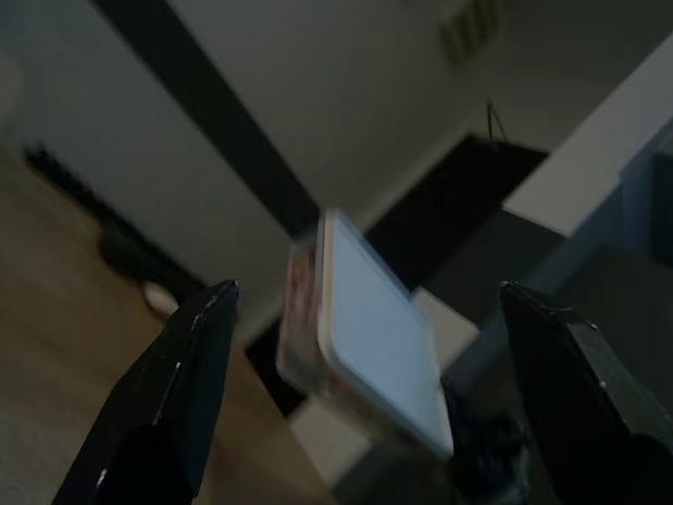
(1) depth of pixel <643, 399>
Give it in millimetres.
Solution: The depth is 68 mm.
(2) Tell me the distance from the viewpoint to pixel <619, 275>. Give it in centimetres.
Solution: Estimated at 84.7 cm.
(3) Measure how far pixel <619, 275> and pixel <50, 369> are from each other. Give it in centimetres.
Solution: I'd say 92.0 cm.
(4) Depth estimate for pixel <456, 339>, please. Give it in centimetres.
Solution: About 83.6 cm.
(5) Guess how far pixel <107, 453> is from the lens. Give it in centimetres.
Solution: Roughly 6.1 cm.
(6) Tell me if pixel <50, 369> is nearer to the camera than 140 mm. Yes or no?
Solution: no
